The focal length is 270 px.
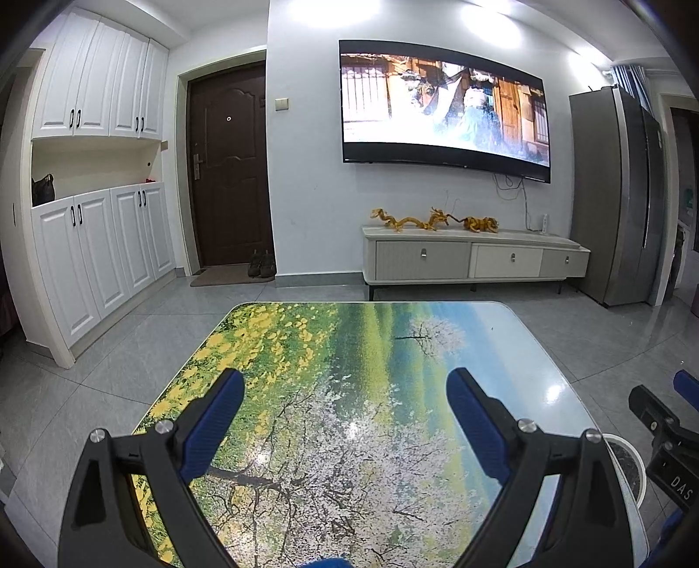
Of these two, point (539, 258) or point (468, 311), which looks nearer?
point (468, 311)

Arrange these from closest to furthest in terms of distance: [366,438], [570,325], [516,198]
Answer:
[366,438]
[570,325]
[516,198]

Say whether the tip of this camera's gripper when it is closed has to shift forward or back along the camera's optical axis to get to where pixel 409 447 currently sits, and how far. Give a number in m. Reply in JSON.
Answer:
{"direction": "forward", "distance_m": 0.105}

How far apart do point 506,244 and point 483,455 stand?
1723 millimetres

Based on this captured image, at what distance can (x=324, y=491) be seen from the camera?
19.4cm

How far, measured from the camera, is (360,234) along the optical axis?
172.5cm

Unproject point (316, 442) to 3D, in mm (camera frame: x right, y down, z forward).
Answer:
(-30, 154, 248)

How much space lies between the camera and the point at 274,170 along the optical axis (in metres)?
1.553

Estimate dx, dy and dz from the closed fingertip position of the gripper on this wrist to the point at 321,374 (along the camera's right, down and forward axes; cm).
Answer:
(-3.2, 7.3, 21.9)

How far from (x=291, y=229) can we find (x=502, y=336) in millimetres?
1541

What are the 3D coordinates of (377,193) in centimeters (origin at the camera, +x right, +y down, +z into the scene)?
(19.9, -63.9, 160.8)

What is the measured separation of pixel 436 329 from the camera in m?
0.439

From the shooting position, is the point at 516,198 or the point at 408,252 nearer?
the point at 408,252

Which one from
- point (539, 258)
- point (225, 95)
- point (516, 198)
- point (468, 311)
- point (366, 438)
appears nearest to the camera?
point (366, 438)

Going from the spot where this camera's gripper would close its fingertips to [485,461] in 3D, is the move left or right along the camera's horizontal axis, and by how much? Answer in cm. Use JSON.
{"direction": "right", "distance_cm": 4.5}

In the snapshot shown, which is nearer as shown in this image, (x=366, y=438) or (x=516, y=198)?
(x=366, y=438)

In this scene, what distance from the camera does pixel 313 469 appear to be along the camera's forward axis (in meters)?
0.217

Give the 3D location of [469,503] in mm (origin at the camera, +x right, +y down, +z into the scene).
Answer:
(110, 185, 165)

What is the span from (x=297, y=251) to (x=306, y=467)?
1.654 metres

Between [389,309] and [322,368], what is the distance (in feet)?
0.663

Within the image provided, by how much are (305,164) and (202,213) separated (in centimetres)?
132.4

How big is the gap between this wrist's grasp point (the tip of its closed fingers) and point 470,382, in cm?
6.2

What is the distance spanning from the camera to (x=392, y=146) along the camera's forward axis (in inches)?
55.86

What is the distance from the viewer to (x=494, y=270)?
4.987ft

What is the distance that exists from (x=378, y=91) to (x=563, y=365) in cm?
178.5

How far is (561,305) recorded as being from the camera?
1.427 m

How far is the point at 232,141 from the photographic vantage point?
6.502 ft
